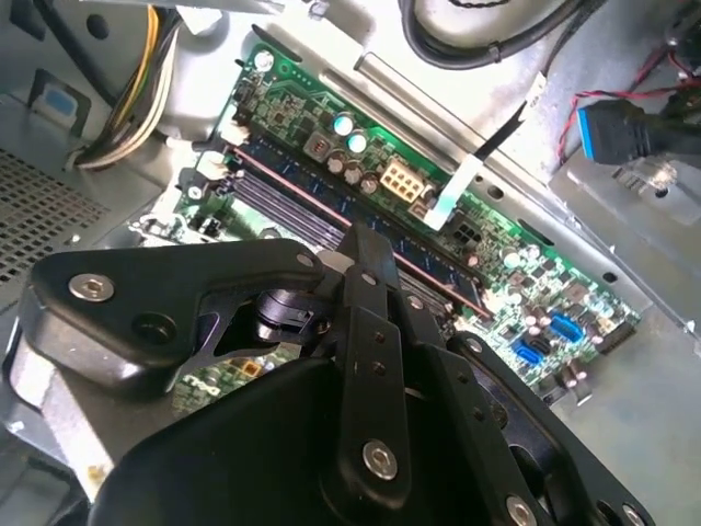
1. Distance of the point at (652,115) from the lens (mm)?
About 145 mm.
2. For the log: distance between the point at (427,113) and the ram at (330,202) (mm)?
About 66 mm.
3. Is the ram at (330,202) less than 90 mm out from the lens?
No.
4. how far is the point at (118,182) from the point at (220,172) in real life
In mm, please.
About 55 mm.
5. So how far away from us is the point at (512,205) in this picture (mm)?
About 220 mm.
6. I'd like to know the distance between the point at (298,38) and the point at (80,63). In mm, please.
About 103 mm.
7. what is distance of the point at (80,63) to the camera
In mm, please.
About 199 mm.
